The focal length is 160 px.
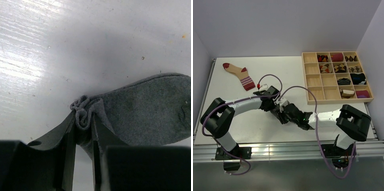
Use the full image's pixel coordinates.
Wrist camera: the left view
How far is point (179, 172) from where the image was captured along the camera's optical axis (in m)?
0.030

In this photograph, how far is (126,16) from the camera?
135mm

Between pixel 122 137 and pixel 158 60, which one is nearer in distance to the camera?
pixel 158 60

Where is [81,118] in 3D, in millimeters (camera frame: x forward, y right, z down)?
(141, -13, 21)

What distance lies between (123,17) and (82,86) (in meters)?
0.072

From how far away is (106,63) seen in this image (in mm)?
148

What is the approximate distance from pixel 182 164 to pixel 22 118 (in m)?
0.156

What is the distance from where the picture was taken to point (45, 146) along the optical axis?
0.067 m

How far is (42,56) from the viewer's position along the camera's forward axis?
136 mm

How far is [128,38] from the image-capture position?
0.467ft

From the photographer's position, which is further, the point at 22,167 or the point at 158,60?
the point at 158,60

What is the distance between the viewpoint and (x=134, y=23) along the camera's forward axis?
0.138m

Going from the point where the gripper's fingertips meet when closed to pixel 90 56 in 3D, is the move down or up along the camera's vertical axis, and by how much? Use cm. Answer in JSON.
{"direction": "up", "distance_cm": 5.5}

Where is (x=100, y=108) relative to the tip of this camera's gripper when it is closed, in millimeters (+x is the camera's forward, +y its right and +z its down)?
(11, 15, -5)

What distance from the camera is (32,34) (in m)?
0.128

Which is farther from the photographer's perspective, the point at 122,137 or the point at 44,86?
the point at 122,137

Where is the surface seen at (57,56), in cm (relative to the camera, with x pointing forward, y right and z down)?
(13.8, -3.4, -3.5)

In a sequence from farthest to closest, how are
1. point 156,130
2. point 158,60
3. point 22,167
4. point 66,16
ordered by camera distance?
point 156,130, point 158,60, point 66,16, point 22,167

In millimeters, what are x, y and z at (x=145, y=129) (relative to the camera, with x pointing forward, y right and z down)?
(177, 57, 38)

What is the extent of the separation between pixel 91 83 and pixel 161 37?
7.9cm

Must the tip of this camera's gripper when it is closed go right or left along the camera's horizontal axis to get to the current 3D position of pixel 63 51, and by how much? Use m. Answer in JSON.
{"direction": "left", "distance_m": 0.018}

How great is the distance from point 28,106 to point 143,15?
0.135 m

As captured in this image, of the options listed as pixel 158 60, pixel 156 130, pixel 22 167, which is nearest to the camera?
pixel 22 167

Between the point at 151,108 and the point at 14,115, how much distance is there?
0.463 feet

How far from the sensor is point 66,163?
79 millimetres

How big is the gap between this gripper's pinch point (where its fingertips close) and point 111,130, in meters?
0.042

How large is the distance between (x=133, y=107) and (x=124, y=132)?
0.034 meters
